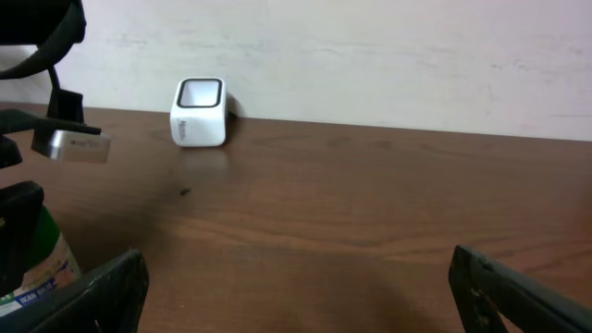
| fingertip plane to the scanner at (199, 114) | 39.6 cm. |
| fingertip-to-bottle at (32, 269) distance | 22.5 cm. |
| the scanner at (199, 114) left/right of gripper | Left. |
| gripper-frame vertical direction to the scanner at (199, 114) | Down. |
